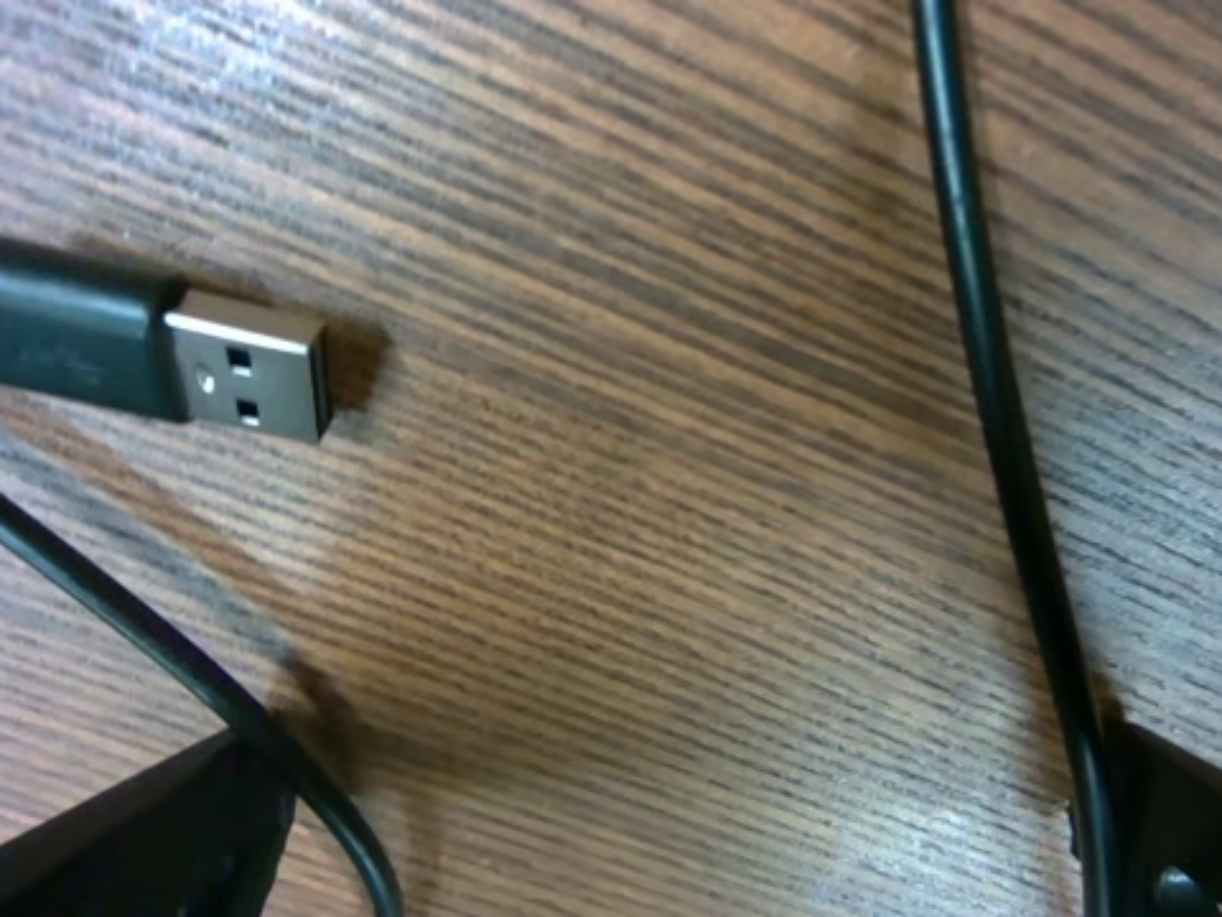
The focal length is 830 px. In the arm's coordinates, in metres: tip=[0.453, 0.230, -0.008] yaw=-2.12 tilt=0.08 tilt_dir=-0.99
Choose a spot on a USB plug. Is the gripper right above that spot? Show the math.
USB plug: at (90, 329)
Going straight down, the gripper lands at: (694, 751)
Error right in the picture: about -0.053 m
Error up in the picture: about 0.051 m
Picture right, in the arm's axes = (cos(yaw), sin(yaw)) = (cos(-2.12), sin(-2.12)) = (-0.522, -0.853)
Picture up, in the arm's axes = (-sin(yaw), cos(yaw)) = (0.853, -0.522)
Move = error right * picture right + error up * picture up = -0.053 * (-0.522, -0.853) + 0.051 * (0.853, -0.522) = (0.071, 0.019) m
Goal = tip + move = (0.453, 0.230) + (0.071, 0.019) = (0.524, 0.249) m
Distance to move = sqrt(0.071^2 + 0.019^2) = 0.073 m
Lined up (within 0.02 m)? 0.073 >= 0.02, so no
